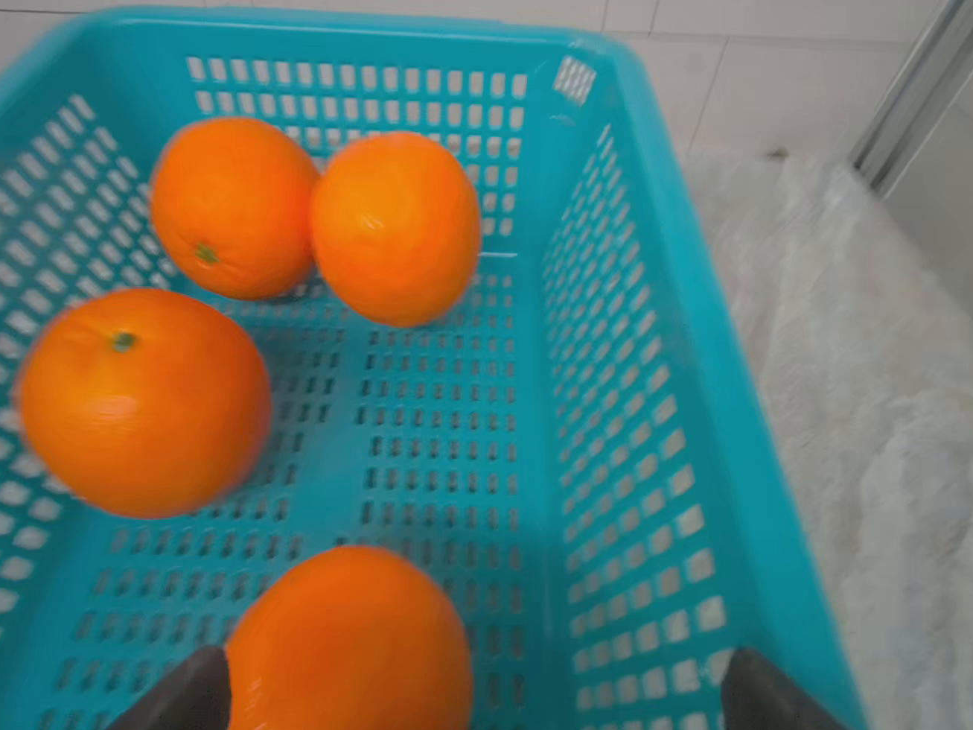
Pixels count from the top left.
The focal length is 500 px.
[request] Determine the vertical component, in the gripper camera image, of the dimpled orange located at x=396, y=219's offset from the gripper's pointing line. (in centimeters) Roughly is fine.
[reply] 5 cm up
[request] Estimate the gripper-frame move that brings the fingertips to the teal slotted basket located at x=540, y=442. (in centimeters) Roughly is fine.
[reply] 3 cm right / 4 cm down / 13 cm forward
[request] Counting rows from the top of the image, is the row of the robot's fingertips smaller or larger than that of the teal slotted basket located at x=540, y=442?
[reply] larger
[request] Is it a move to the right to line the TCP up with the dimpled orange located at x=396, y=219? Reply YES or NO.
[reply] NO
